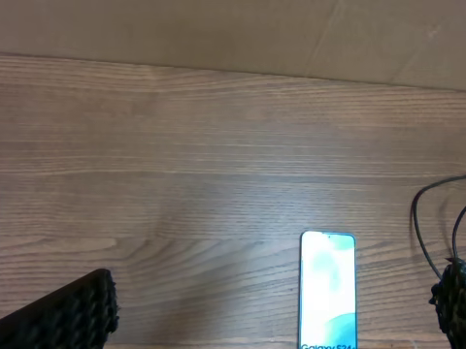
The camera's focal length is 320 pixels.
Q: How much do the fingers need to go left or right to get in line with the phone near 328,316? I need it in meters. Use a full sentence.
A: Compared with the fingertips, the phone near 328,316 sits off to the side by 0.078 meters right.
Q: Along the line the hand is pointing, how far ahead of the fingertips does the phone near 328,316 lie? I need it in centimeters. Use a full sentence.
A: Counting only the direction the gripper points, the phone near 328,316 is ahead of the jaw tips by 21.2 centimeters.
